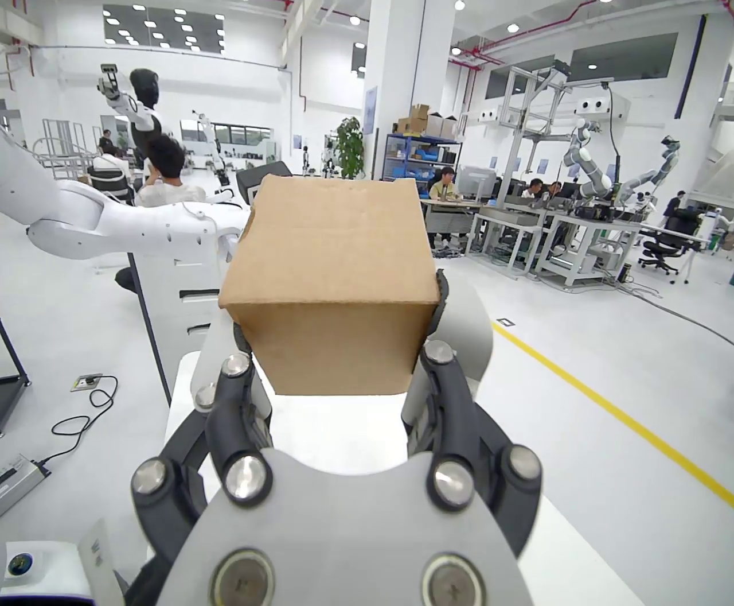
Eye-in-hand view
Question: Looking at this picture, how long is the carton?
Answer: approximately 0.113 m

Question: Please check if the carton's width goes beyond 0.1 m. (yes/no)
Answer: no

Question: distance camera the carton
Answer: approximately 0.099 m

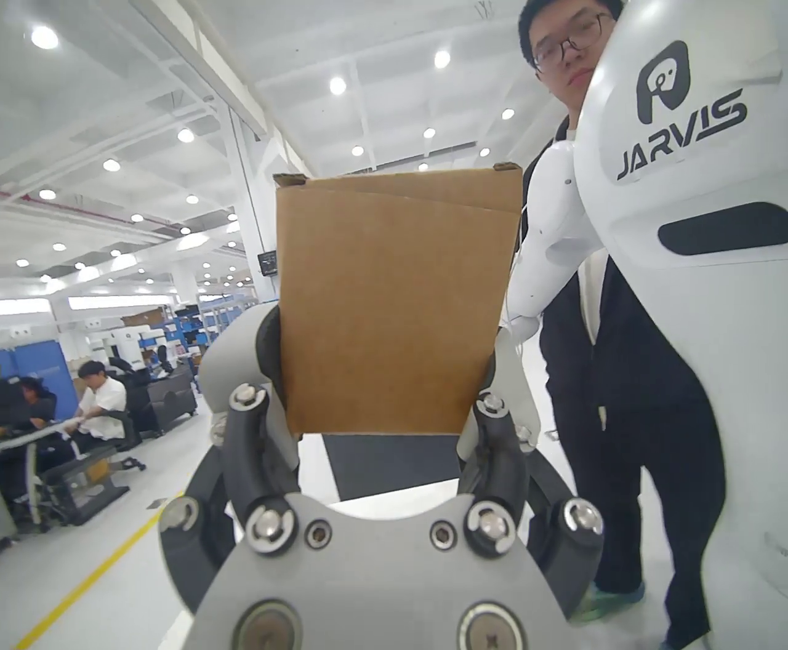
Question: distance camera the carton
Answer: approximately 0.101 m

